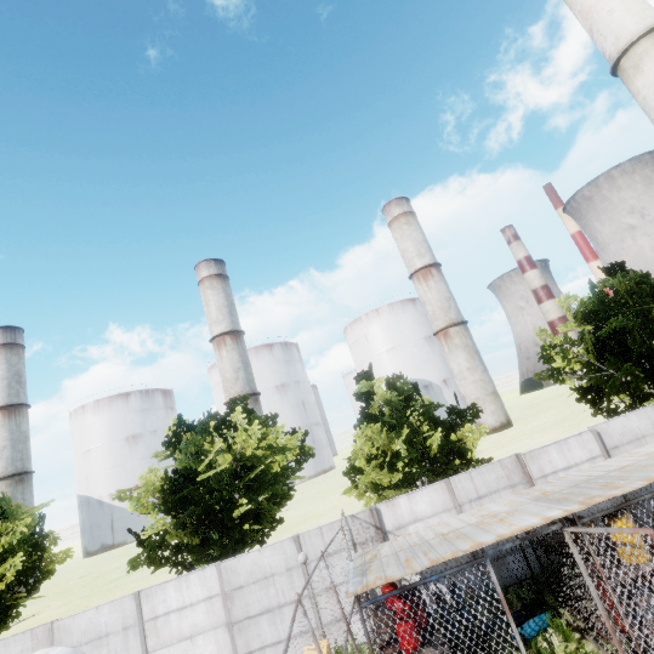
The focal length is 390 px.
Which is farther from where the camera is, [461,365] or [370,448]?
[461,365]

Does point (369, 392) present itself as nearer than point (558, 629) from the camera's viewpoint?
No

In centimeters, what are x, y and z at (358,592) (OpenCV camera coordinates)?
(68, 560, 860)

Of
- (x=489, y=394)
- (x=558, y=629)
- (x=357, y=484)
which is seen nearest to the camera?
(x=558, y=629)

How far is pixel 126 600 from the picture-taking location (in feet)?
46.5

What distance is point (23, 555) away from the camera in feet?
57.9

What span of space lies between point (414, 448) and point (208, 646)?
31.8 feet

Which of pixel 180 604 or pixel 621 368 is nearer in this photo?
pixel 180 604

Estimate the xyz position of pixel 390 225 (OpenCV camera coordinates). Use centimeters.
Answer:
(1152, -1873, 6950)

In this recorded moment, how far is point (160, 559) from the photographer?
17801 millimetres

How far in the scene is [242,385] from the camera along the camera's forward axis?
62.1m

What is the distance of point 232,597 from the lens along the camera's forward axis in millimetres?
13952

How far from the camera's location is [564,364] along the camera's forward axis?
19255 mm

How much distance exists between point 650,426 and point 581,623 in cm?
806

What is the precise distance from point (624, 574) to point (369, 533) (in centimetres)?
756

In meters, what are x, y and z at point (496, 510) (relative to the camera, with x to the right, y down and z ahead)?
(4.94, 5.28, 11.58)

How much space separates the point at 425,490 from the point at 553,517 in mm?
6188

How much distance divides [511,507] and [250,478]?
11650mm

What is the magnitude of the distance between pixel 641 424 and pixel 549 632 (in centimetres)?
857

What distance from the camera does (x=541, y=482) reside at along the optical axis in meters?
14.4

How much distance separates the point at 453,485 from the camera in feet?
48.0

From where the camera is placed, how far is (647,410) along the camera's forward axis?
14999 millimetres

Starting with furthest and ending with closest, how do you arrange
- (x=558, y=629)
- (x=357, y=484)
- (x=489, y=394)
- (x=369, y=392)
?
(x=489, y=394) > (x=369, y=392) > (x=357, y=484) > (x=558, y=629)
